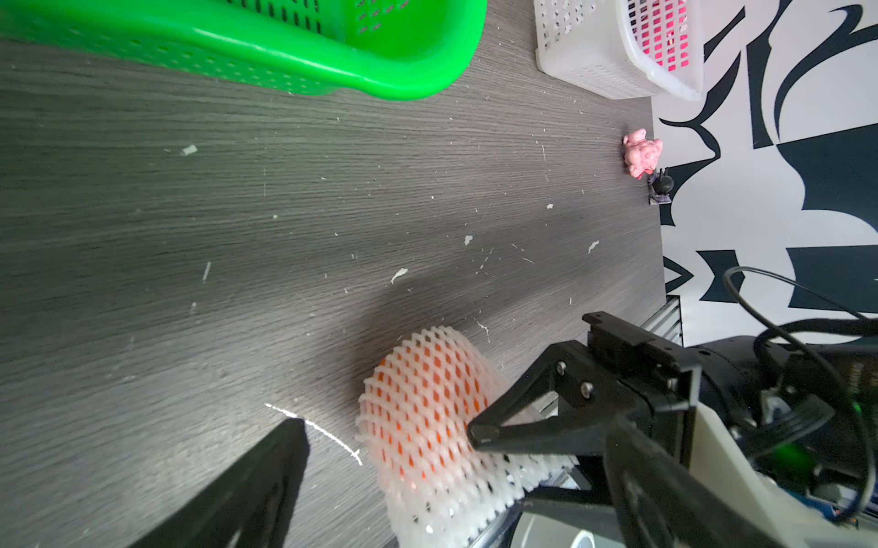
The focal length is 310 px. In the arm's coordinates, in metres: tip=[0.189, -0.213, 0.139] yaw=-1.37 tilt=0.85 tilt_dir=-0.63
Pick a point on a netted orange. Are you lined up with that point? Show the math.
Netted orange: at (423, 408)
Spot straight below the gripper: (318, 361)
Error right in the image ~ 0.036 m
Error up in the image ~ -0.018 m
Image right, in the arm's axes = (cos(yaw), sin(yaw)) = (cos(-1.37), sin(-1.37)) = (0.199, -0.980)
Image up, in the arm's axes = (-sin(yaw), cos(yaw)) = (0.980, 0.199)
Move = error right * image right + error up * image up = 0.036 * (0.199, -0.980) + (-0.018) * (0.980, 0.199) = (-0.010, -0.039) m
Goal = tip + move = (0.189, -0.213) + (-0.010, -0.039) = (0.179, -0.252) m
Distance to move = sqrt((-0.010)**2 + (-0.039)**2) = 0.040 m
Lined up (within 0.02 m)? 0.040 >= 0.02, so no
